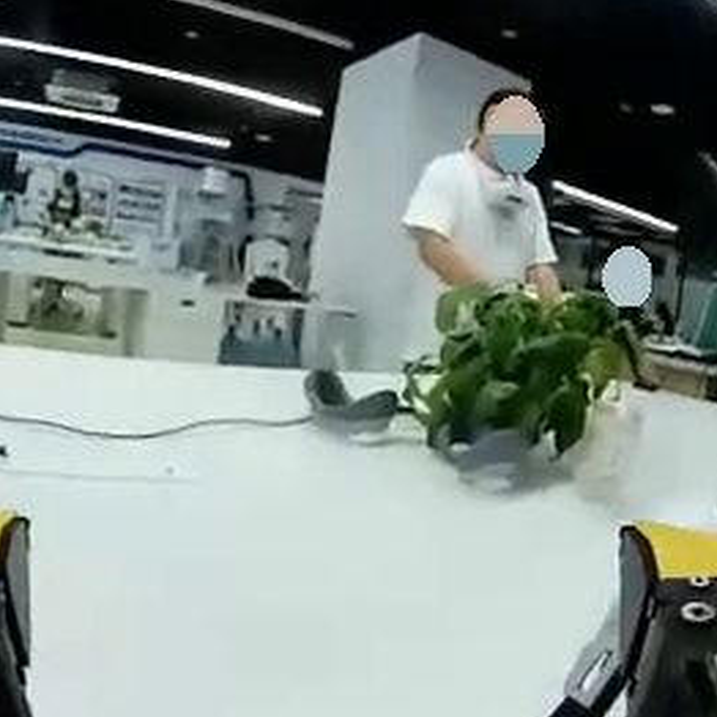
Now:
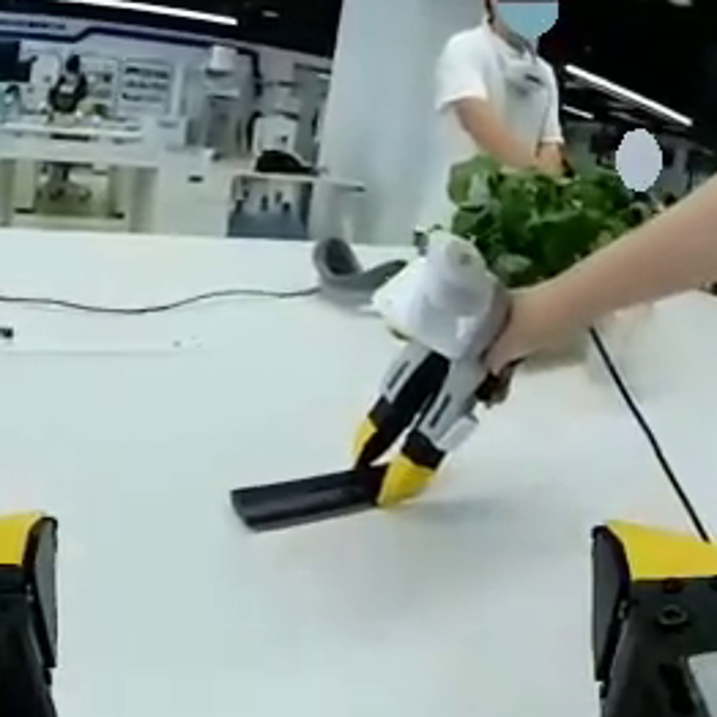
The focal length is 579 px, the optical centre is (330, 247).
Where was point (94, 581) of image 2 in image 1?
[90, 694]
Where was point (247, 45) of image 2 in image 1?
[240, 167]
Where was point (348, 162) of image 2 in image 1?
[339, 288]
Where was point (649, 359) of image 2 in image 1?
[641, 471]
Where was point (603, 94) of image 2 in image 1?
[589, 208]
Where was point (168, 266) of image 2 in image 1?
[161, 392]
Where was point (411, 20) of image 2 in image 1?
[399, 144]
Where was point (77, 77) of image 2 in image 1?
[73, 193]
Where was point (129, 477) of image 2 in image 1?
[125, 598]
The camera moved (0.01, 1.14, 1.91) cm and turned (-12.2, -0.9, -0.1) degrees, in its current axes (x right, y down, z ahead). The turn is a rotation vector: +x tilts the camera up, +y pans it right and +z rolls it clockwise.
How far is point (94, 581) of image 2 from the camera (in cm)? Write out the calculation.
In image 1: (90, 694)
Lens distortion: too large to triangulate
Depth ≈ 28.3 cm
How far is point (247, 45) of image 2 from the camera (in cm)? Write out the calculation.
In image 1: (240, 167)
Lens distortion: too large to triangulate
Depth ≈ 567.5 cm
